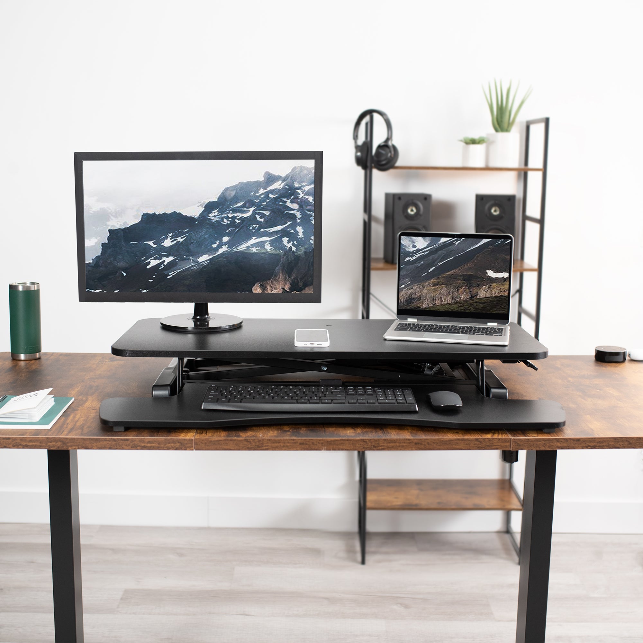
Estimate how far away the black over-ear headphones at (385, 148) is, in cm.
242.8
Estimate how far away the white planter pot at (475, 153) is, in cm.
249.0
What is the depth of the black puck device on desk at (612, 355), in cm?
211.7
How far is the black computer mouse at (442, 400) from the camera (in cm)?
159.5
